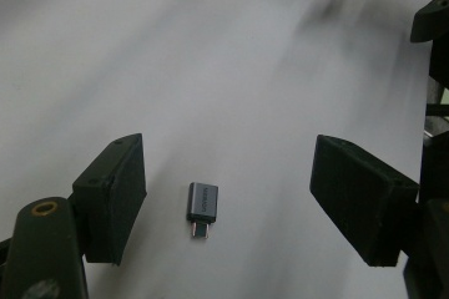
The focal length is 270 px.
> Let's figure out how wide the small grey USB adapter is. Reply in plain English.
14 millimeters wide.
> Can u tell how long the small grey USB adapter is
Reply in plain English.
25 millimeters or so.
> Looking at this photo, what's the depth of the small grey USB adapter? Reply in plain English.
Estimated at 131 millimeters.
